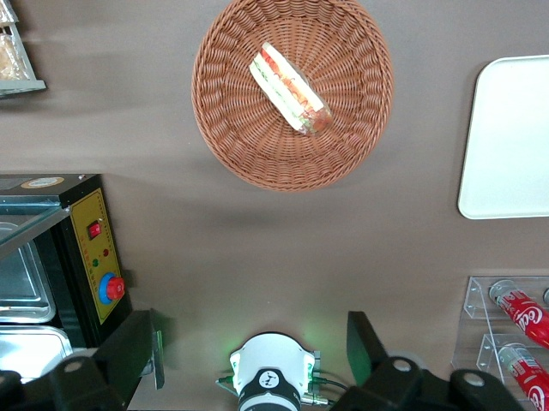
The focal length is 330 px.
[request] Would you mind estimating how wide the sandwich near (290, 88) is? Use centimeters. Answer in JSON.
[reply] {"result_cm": 5.2}
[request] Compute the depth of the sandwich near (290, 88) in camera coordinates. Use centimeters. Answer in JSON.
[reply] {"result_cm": 43.7}
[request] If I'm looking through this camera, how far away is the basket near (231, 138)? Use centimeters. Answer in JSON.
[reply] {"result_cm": 54.4}
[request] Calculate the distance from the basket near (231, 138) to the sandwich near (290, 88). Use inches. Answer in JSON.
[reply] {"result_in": 5.8}
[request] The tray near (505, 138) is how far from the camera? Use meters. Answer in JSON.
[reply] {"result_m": 0.545}
